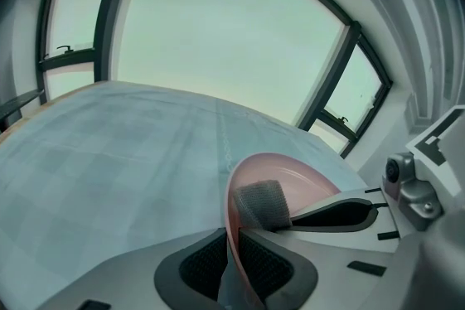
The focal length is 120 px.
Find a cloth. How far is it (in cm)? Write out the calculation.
Position in the image: (262, 204)
Edges: (238, 213), (286, 201)
Size in the image = sqrt((286 - 238)^2 + (213 - 201)^2) = 49 px
Actual size: about 4.9 cm
Depth = focal length * actual size / size in the image = 120 * 4.9 / 49 = 12.0 cm
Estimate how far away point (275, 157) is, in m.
0.22
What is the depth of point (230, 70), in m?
0.72
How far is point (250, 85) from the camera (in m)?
0.80
